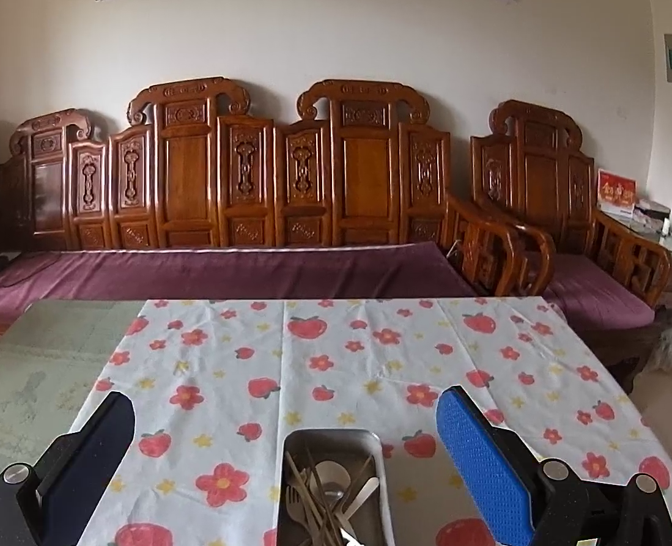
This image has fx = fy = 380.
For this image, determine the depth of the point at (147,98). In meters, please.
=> 1.266 m
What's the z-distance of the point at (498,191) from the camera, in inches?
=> 58.1 in
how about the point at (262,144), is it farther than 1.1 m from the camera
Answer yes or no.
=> Yes
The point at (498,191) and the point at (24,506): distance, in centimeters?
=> 166.7 cm
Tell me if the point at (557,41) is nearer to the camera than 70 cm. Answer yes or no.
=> No
